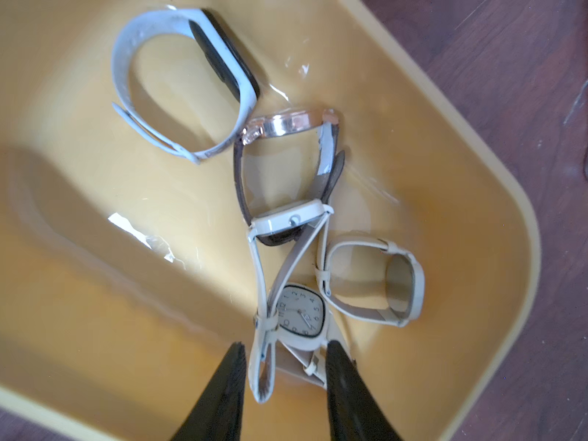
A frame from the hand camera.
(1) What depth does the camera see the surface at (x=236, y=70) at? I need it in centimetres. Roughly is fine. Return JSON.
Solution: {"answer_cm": 12}
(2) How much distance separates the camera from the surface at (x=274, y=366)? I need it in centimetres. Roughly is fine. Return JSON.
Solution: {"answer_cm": 12}
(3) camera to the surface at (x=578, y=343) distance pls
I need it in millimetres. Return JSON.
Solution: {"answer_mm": 232}
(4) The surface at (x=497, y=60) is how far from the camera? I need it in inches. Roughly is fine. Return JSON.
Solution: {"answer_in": 7}
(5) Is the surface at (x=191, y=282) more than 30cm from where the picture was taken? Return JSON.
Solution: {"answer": false}
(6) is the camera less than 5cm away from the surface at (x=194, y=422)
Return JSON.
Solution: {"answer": false}
